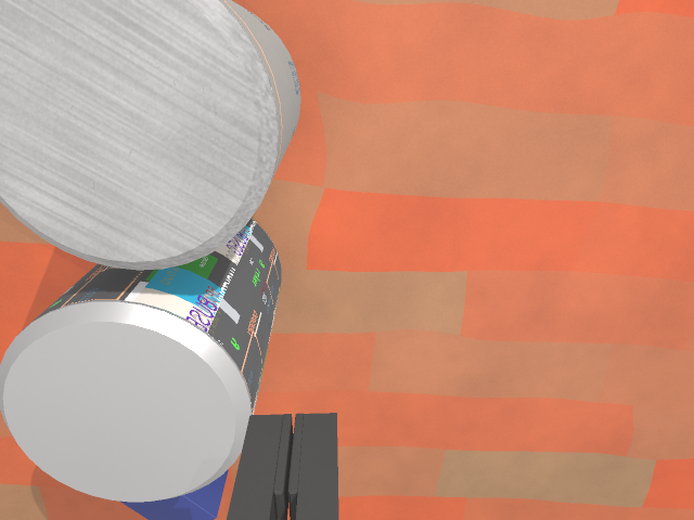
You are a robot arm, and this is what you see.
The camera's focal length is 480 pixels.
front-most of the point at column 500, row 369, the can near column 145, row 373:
The can near column 145, row 373
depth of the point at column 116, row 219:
11.8 centimetres
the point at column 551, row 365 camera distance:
27.3 centimetres
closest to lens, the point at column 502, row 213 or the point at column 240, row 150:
The point at column 240, row 150
